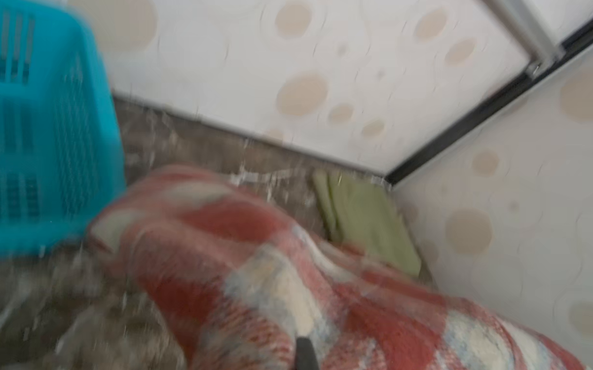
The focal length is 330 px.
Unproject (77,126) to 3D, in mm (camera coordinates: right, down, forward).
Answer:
(-235, -59, 338)

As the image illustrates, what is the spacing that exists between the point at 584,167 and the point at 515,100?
18.3 cm

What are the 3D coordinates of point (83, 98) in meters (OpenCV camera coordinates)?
(-0.226, -0.086, 0.334)

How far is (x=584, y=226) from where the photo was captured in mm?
645

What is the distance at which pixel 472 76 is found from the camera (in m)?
0.70

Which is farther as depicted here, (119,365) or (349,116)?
(349,116)

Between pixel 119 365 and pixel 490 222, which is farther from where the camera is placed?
pixel 490 222

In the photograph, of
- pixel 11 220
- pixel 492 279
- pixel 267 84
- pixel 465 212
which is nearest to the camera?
pixel 11 220

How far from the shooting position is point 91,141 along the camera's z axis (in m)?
0.32

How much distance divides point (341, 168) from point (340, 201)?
0.544ft

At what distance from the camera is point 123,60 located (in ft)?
1.50

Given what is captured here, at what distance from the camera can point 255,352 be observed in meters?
0.08

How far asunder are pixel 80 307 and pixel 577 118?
87.4 centimetres

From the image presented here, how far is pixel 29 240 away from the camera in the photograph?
0.23 m

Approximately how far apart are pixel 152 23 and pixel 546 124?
30.46 inches

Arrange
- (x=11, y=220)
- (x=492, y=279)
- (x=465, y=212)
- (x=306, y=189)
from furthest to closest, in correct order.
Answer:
(x=465, y=212)
(x=492, y=279)
(x=306, y=189)
(x=11, y=220)

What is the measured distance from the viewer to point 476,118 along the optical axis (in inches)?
31.24

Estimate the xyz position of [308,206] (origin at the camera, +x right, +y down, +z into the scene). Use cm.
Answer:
(2.2, 3.8, 62.3)

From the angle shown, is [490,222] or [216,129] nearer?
[216,129]

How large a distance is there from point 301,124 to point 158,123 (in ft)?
0.97

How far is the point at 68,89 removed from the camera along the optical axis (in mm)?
356

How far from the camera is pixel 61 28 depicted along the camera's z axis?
346 mm

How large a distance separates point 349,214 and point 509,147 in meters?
0.41
